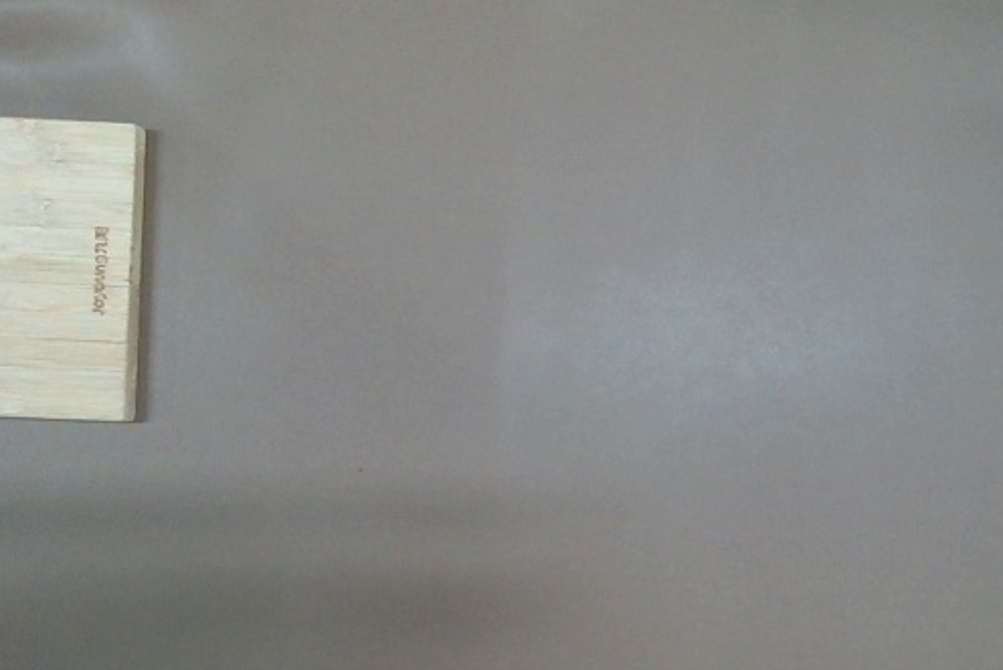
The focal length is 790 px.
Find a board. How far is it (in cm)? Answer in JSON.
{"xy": [39, 195], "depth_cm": 61.5}
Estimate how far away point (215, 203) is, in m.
0.635
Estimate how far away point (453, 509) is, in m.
0.641
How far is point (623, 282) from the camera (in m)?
0.640
